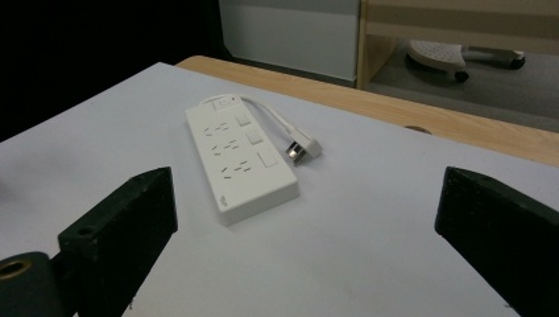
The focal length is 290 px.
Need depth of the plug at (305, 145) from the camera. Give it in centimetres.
Approx. 32.8 centimetres
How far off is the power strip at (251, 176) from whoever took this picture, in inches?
Approx. 12.2 inches
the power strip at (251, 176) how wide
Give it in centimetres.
Approx. 8.3 centimetres
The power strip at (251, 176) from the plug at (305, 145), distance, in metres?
Approx. 0.071 metres
